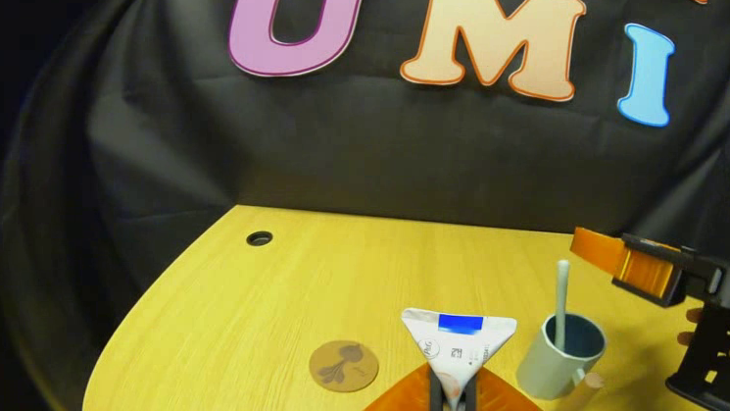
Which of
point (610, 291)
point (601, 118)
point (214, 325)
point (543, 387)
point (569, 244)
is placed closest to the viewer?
point (543, 387)

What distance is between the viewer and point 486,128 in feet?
1.85

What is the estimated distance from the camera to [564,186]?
1.901 feet

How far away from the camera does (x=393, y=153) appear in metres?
0.61

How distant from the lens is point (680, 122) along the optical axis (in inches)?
17.15

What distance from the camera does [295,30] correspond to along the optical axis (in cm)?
50.8

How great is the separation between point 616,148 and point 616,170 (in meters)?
0.06

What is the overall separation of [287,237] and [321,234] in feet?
0.23

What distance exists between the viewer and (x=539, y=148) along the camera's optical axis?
555mm

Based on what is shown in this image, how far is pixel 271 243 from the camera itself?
1.942ft

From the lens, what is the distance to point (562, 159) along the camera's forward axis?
0.55 meters

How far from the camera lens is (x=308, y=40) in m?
0.52

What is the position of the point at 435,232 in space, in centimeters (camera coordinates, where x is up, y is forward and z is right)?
(-6.6, 64.7, 14.8)

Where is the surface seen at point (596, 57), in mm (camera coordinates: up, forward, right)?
(365, 440, 425)

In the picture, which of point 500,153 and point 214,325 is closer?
point 214,325

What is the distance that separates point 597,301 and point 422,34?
2.072ft

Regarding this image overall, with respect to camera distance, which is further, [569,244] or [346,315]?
[569,244]

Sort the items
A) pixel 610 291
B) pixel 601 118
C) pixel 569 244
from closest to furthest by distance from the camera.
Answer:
pixel 610 291 < pixel 601 118 < pixel 569 244

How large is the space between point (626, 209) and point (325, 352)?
75.4 centimetres

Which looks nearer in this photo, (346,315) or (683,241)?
(346,315)

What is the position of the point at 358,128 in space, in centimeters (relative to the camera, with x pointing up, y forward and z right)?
(16.7, 59.7, -1.9)

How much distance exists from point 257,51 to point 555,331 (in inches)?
27.73

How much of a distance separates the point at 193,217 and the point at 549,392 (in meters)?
0.80
